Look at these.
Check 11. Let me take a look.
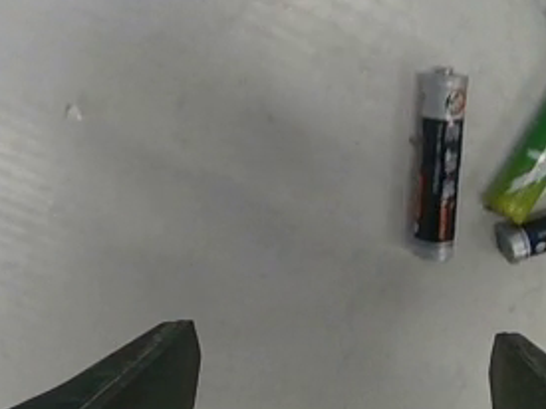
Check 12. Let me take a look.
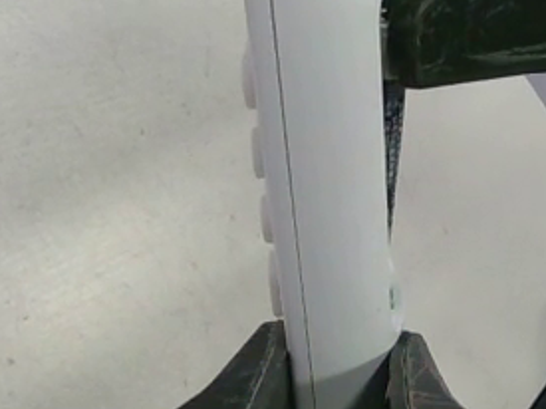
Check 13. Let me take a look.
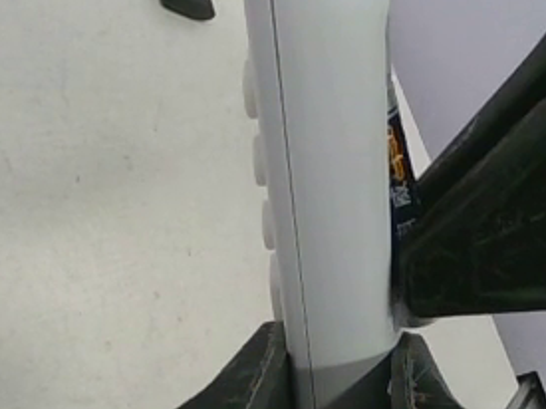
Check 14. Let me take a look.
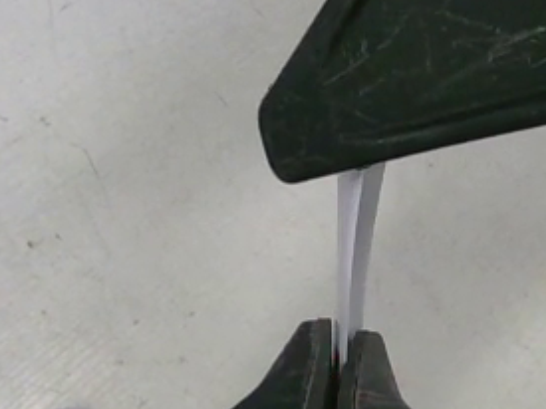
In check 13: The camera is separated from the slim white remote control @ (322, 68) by 0.100 m.
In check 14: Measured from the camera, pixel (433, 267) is 0.371 m away.
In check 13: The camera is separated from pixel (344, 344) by 0.121 m.
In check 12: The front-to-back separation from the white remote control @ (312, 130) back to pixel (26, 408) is 0.209 m.
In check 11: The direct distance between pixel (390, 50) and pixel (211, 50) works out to 0.039 m.
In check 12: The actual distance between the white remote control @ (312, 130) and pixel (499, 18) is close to 0.053 m.
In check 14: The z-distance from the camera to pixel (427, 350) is 0.356 m.
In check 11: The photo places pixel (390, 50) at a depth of 0.172 m.
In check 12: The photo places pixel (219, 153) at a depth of 0.446 m.
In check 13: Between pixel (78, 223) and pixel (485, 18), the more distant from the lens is pixel (485, 18).
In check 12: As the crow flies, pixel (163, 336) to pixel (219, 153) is 0.122 m.
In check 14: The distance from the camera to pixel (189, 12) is 0.393 m.
